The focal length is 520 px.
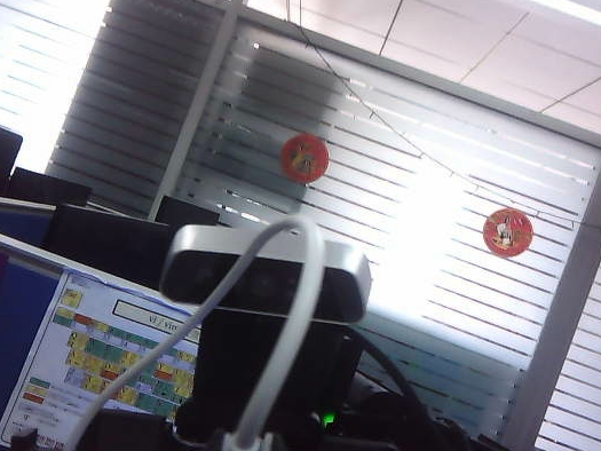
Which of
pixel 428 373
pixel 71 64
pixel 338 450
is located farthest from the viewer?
pixel 71 64

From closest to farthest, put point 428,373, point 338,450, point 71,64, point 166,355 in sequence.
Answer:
1. point 338,450
2. point 166,355
3. point 428,373
4. point 71,64

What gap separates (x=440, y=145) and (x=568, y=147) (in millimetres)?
454

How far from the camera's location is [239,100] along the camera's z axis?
1.942 m

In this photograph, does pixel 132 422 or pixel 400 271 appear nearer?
pixel 132 422

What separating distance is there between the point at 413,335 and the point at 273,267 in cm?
172.1

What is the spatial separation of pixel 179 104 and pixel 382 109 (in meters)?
0.757

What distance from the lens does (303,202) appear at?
1.892 metres

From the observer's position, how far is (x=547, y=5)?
6.815ft

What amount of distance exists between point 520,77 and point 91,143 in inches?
65.33

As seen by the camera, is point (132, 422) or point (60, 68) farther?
point (60, 68)

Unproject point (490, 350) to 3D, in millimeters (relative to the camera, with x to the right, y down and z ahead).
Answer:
(656, 434, 1799)

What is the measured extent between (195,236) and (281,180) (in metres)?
1.732

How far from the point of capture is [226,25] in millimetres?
1977

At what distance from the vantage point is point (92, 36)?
2.008 m

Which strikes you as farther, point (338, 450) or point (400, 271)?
point (400, 271)

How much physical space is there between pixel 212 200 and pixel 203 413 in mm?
1733

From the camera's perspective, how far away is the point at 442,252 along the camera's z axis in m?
1.847

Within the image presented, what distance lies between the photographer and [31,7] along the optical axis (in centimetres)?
202.9

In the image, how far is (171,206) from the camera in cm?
170.2

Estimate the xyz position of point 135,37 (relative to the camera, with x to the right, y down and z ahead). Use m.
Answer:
(-0.623, -0.712, 1.982)

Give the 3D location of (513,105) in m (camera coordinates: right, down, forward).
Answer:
(0.769, -0.432, 1.898)

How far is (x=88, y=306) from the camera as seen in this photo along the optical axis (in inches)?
23.18
